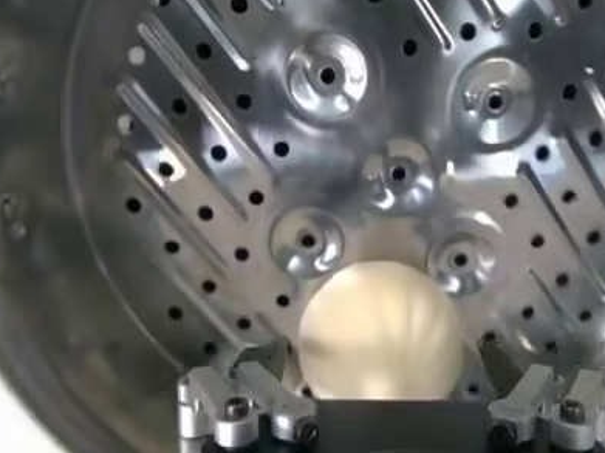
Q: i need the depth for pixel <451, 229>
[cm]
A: 22.8 centimetres
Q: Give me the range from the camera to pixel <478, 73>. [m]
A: 0.204 metres
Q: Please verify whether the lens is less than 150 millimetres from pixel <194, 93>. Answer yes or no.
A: No
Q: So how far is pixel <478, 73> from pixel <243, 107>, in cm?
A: 9.9 centimetres
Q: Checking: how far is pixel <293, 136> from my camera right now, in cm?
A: 22.0 centimetres
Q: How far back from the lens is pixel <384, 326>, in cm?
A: 23.3 centimetres
